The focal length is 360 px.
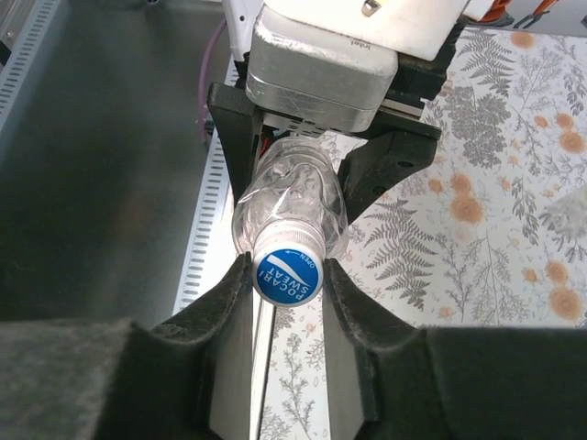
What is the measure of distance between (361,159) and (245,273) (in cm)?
10.7

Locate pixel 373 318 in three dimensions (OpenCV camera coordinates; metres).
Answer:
(0.018, 0.023, 0.083)

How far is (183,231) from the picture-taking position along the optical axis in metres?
0.51

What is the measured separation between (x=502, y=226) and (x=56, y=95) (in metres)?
0.73

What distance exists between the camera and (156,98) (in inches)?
23.19

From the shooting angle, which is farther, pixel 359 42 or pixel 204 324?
pixel 359 42

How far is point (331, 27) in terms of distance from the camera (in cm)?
9.9

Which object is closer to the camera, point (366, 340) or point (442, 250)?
point (366, 340)

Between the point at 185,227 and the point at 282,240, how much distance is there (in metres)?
0.40

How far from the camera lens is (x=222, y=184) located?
20.98 inches

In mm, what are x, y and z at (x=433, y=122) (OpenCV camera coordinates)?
(221, -154, 575)

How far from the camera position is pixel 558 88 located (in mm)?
602

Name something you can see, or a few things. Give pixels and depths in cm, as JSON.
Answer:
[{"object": "blue-topped cap", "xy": [286, 274], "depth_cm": 14.0}]

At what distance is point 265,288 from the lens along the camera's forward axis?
0.14m

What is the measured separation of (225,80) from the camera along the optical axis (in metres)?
0.60

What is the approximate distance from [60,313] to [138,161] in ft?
0.77

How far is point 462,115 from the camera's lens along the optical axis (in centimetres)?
58.1

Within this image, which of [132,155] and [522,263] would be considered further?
[132,155]
